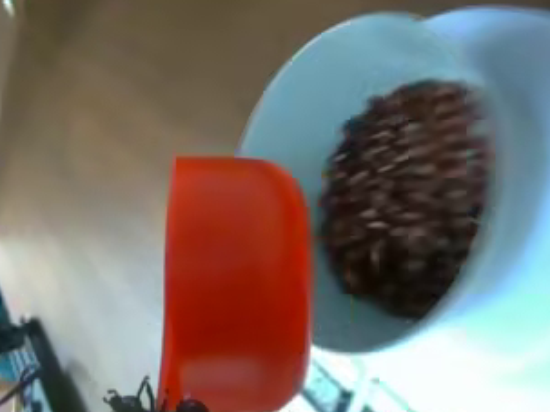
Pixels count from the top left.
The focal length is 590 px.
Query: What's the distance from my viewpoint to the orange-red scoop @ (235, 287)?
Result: Approximately 4.4 inches.
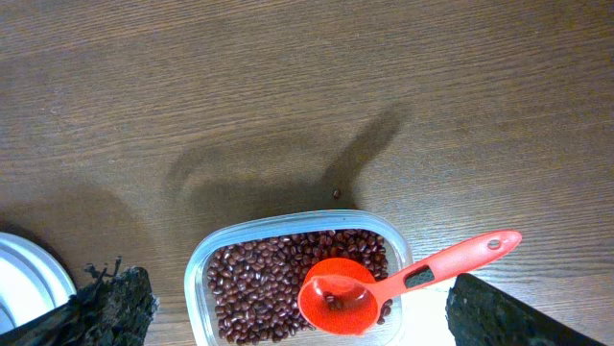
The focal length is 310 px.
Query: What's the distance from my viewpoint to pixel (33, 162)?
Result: Approximately 11.4 inches.
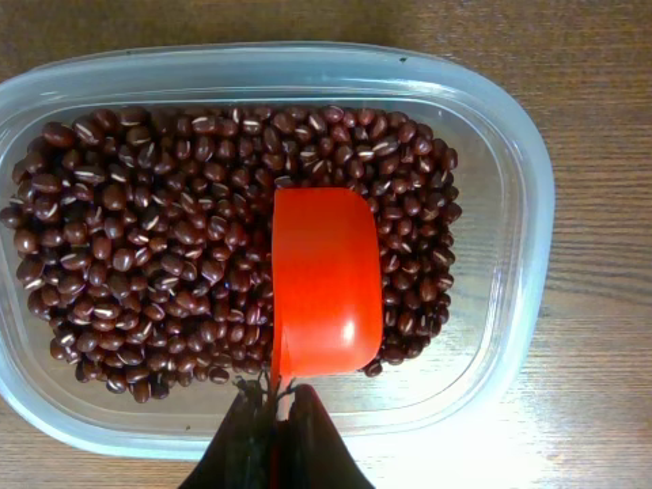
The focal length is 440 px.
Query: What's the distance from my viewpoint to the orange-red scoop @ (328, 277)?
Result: Approximately 4.5 inches.
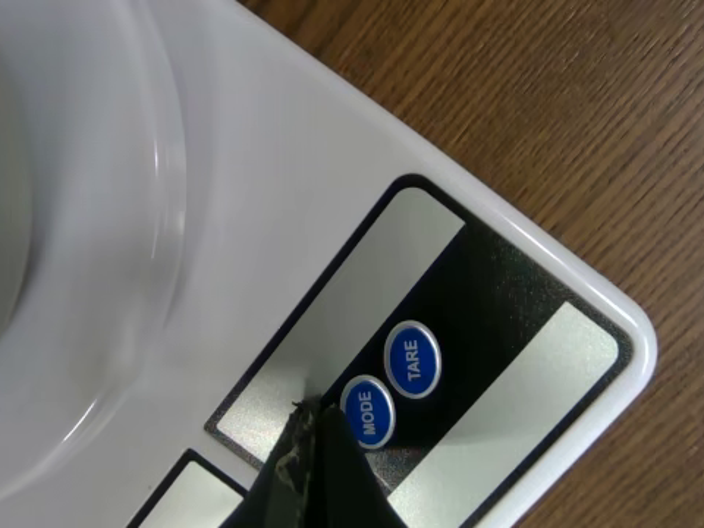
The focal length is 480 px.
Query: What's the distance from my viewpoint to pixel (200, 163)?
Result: Approximately 3.7 inches.
